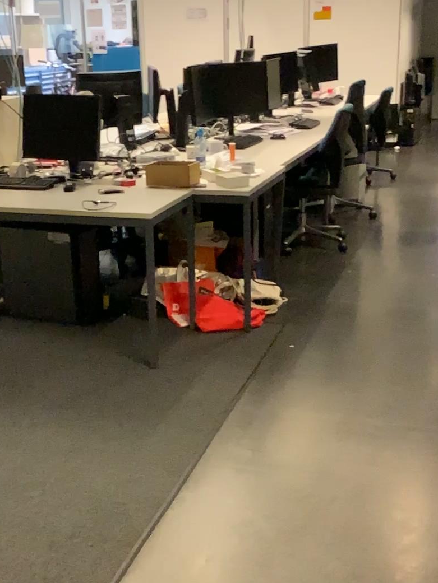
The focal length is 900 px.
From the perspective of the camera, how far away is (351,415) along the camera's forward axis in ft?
11.6

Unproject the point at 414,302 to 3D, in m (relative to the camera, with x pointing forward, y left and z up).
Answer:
(4.87, -1.05, -0.06)

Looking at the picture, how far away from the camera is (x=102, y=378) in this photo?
396cm

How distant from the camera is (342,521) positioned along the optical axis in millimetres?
2799

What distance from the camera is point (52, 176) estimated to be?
4762 millimetres

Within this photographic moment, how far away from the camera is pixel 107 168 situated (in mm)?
4894

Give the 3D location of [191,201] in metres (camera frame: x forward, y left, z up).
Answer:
(4.48, 0.14, 0.45)

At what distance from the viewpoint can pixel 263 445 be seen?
331 cm

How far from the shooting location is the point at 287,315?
15.6ft

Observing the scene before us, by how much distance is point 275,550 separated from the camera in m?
2.65

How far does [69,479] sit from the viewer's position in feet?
10.1
